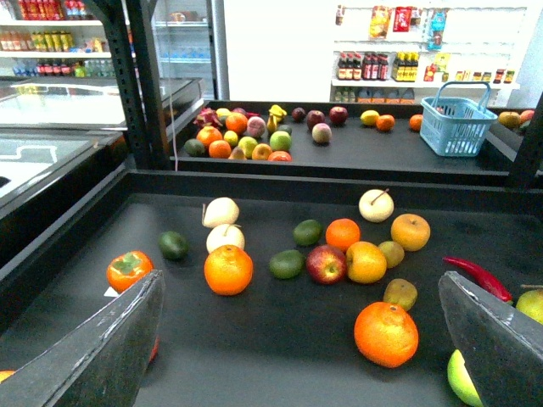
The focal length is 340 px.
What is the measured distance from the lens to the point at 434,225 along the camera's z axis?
89.5 centimetres

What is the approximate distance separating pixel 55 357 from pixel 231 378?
51.8 centimetres

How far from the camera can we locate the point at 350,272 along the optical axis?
680 mm

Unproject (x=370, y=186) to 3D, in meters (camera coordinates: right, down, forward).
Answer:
(0.277, -0.061, 0.948)

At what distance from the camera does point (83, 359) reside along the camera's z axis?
0.214 ft

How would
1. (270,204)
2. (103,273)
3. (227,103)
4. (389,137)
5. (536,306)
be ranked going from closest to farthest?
(536,306) → (103,273) → (270,204) → (389,137) → (227,103)

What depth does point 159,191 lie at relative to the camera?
102.6 centimetres

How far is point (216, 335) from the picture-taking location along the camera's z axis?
23.42 inches

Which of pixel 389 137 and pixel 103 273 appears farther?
pixel 389 137

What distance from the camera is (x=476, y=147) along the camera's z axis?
1.385 m

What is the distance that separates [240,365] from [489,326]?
52.8 centimetres

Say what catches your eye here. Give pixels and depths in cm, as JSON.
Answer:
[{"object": "red apple", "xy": [325, 263], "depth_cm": 66.5}]

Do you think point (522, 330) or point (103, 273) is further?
point (103, 273)

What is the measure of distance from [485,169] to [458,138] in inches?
6.93

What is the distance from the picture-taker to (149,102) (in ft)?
3.093

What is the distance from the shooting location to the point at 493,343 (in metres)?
0.079

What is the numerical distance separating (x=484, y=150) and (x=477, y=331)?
1586 mm

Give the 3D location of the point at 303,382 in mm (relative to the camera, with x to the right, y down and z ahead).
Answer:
(49, 270, 516)
